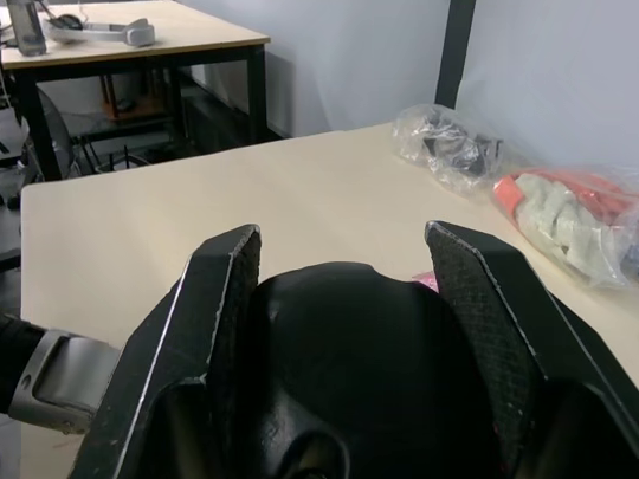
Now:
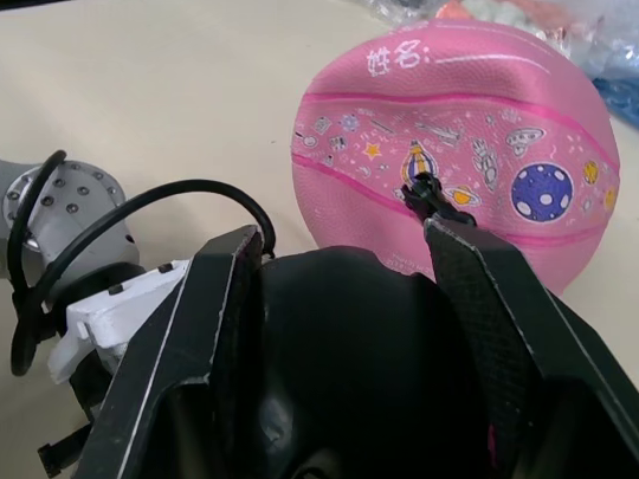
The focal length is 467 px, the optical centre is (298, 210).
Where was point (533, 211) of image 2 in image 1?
hidden
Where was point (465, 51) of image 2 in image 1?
hidden
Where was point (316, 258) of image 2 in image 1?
on the gripper
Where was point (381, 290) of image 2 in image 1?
on the gripper
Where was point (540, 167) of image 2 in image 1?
hidden
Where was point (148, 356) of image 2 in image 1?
on the gripper
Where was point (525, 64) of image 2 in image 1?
hidden
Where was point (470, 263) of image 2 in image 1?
on the gripper
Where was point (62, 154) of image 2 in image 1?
hidden
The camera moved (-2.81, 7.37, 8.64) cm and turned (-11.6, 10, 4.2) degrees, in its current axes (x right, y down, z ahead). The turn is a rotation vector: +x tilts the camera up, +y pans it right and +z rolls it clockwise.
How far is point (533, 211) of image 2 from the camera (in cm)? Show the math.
Match in image 1: hidden, so can't triangulate
Estimated depth ≈ 20.3 cm
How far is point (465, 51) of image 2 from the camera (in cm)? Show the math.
Match in image 1: hidden, so can't triangulate
Estimated depth ≈ 23.1 cm
